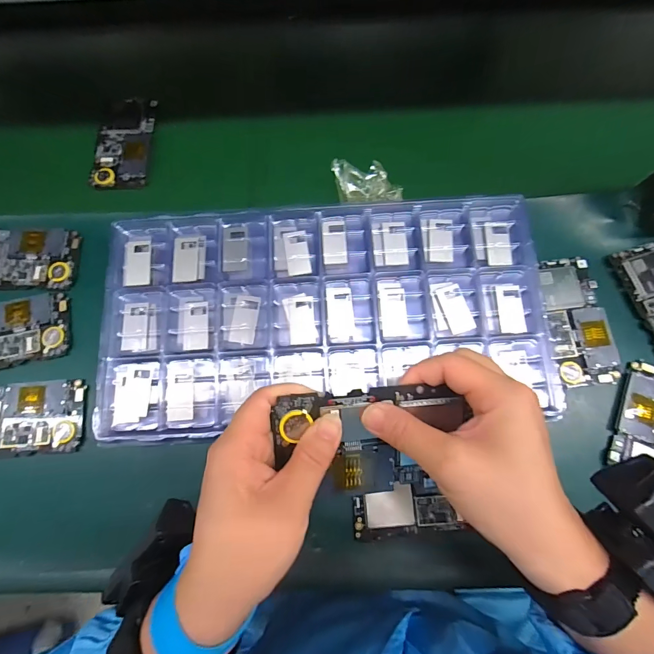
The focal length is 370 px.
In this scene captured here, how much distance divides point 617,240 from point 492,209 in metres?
0.147

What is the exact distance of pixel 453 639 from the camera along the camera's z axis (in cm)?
23.4

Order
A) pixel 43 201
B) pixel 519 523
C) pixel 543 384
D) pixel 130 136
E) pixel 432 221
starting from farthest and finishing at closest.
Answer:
pixel 43 201, pixel 130 136, pixel 432 221, pixel 543 384, pixel 519 523

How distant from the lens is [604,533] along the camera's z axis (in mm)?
182

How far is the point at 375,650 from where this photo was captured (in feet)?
0.712

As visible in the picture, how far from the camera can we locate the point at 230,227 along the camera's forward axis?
34.7 cm

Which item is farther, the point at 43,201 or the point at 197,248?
the point at 43,201

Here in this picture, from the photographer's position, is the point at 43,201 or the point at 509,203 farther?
the point at 43,201

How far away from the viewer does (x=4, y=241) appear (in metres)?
0.387

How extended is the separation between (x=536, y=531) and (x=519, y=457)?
0.033 m

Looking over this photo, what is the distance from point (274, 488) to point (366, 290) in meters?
0.195

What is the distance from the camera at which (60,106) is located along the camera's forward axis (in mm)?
820

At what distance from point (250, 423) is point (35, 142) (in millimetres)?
975

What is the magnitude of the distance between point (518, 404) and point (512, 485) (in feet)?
0.125

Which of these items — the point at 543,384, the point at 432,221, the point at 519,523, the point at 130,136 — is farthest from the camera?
the point at 130,136

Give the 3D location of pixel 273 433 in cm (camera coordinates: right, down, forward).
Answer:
(-3.2, 6.3, 21.5)

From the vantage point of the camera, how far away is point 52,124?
32.52 inches

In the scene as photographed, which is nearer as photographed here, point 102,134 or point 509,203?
point 509,203

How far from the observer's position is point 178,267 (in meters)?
0.339

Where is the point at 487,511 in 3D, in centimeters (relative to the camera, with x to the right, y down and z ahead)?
(7.8, 8.9, 17.7)

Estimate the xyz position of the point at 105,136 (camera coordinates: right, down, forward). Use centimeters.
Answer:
(-26.1, -22.5, 43.1)

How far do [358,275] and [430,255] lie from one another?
6.9 centimetres

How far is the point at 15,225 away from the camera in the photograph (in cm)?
38.8
